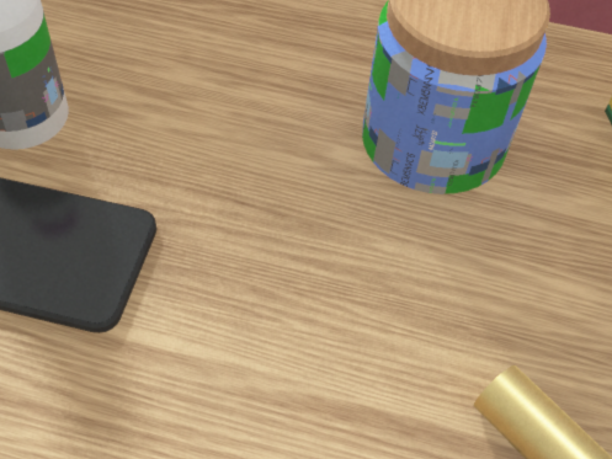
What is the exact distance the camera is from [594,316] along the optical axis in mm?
429

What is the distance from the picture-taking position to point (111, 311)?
408 mm

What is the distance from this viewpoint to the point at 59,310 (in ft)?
1.334

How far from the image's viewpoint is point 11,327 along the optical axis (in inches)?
16.10

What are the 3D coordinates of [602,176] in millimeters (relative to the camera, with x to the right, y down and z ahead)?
(168, -30, 484)

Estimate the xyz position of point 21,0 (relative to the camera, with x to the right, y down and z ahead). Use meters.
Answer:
(-0.140, -0.112, 0.414)

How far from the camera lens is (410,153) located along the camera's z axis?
44.4cm

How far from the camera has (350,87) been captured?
1.691 ft

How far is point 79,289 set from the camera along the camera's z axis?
0.414m

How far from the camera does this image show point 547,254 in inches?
17.75

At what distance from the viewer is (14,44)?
1.378 ft
